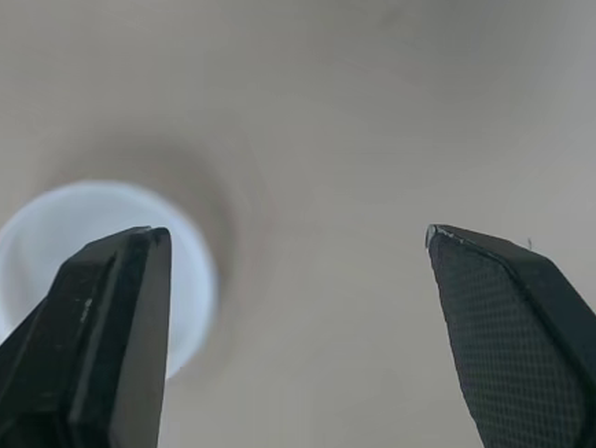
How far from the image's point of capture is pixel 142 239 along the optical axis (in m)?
0.082

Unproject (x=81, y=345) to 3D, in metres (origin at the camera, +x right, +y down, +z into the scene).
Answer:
(-0.025, 0.014, 0.061)

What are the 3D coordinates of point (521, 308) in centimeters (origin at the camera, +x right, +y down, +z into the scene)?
(2.9, 1.1, 7.4)

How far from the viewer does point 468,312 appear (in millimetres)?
90

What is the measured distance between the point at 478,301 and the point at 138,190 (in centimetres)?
12.0

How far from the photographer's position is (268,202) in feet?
0.606

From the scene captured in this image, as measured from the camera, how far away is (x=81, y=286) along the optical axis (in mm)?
69

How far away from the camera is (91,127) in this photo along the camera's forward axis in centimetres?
16.5

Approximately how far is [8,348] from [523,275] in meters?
0.067

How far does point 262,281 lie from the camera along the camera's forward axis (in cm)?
18.5

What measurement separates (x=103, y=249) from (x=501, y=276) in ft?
0.187

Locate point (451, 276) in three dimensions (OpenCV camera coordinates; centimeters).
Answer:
(2.6, 0.9, 9.7)

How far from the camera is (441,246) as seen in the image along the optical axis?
10.0 centimetres

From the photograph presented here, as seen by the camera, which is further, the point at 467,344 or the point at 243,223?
the point at 243,223

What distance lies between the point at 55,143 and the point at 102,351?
0.398 feet

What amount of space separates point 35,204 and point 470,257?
0.134 m

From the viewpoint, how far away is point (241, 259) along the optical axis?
18.4cm

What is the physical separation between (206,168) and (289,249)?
4.0 cm

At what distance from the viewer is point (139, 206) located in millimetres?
173
